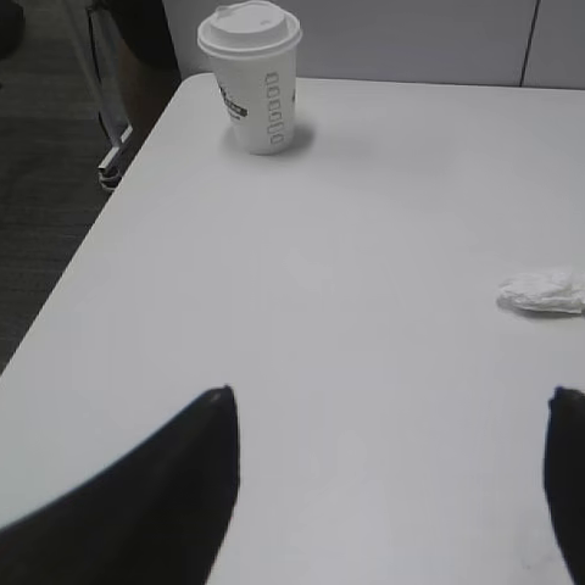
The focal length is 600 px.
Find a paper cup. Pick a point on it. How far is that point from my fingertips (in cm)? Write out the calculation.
Where the fingertips would meet: pixel (391, 437), depth ≈ 12.0 cm
Paper cup: pixel (248, 39), depth ≈ 49.5 cm
Forward = object depth − fingertip depth = 49.5 − 12.0 = 37.5 cm
Right of the fingertips ≈ -11.1 cm
Down from the fingertips ≈ -22.6 cm
Total distance = √(forward² + right² + down²) = √(37.5² + (-11.1)² + (-22.6)²) = 45.2 cm
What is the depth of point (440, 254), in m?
0.505
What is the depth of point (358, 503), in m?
0.355
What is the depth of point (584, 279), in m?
0.472
